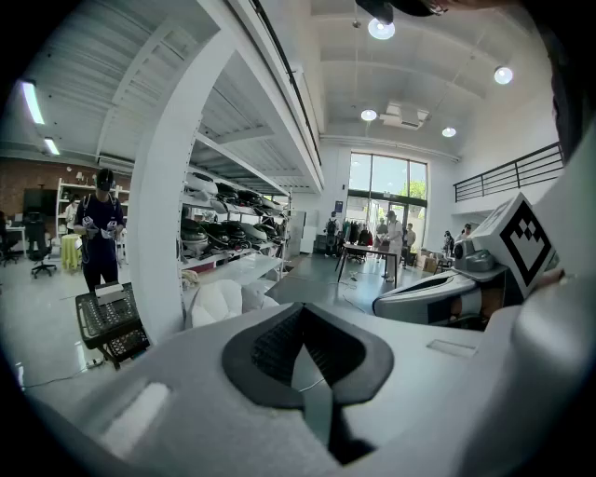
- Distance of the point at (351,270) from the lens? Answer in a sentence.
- The camera is 11.8 feet from the point at (351,270).
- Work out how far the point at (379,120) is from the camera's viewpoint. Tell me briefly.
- Roughly 12.9 feet from the viewpoint.
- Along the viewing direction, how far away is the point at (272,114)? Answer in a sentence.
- It's 4.4 feet away.
